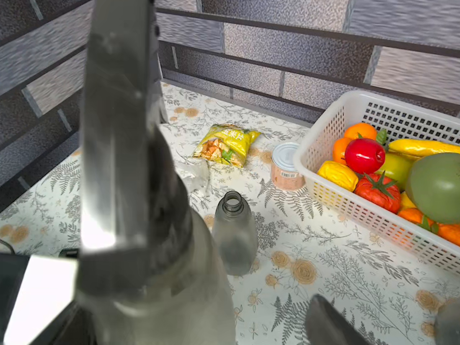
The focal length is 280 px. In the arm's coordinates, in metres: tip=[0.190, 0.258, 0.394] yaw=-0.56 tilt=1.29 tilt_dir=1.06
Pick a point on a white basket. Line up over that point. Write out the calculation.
White basket: pixel (354, 204)
Going straight down, the gripper lands at: (196, 313)
Error right in the picture ≈ 0.219 m
Error up in the picture ≈ 0.252 m
Picture right, in the arm's axes = (cos(yaw), sin(yaw)) = (cos(-0.56), sin(-0.56)) = (0.847, -0.531)
Picture up, in the arm's axes = (-sin(yaw), cos(yaw)) = (0.531, 0.847)
Move = error right × picture right + error up × picture up = 0.219 × (0.847, -0.531) + 0.252 × (0.531, 0.847) = (0.319, 0.097) m
Goal = tip + move = (0.190, 0.258) + (0.319, 0.097) = (0.509, 0.355) m
Distance to move = √(0.319² + 0.097²) = 0.333 m
Lined up before the move (within 0.02 m)? 0.333 ≥ 0.02, so no
